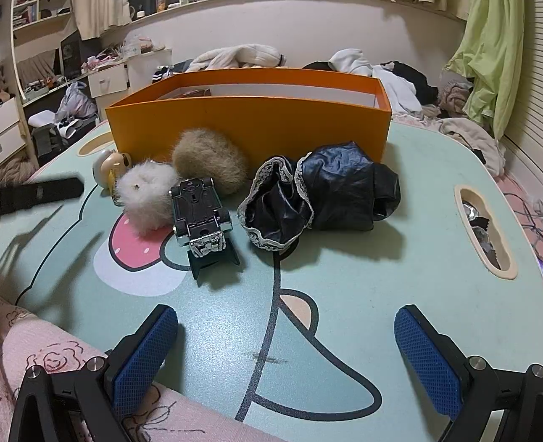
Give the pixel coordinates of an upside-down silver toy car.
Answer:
[200,215]

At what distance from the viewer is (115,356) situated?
2.54 inches

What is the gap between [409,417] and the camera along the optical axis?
0.236 ft

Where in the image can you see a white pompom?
(146, 201)

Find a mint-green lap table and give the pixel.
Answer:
(349,289)

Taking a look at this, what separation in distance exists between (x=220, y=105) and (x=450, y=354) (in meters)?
0.20

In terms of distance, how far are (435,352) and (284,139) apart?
0.539ft

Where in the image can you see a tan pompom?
(209, 167)

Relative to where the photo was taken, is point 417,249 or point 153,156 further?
point 153,156

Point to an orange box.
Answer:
(253, 121)

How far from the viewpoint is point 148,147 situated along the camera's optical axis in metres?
0.21

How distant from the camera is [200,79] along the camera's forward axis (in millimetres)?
292

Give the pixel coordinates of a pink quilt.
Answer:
[44,341]

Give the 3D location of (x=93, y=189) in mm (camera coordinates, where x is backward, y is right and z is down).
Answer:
(-206, -172, -32)

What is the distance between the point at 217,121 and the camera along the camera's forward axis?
0.18m

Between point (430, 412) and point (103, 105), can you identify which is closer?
point (430, 412)

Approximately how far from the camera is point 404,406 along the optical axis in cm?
7.6

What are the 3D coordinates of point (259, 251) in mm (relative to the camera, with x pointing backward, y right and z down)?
(-148, -7, 17)

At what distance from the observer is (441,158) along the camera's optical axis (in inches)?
9.46

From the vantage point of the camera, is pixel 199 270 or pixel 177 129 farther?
pixel 177 129

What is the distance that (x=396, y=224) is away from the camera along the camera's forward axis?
0.536ft

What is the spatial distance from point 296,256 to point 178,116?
0.14 meters

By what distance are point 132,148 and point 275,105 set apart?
5.72 inches
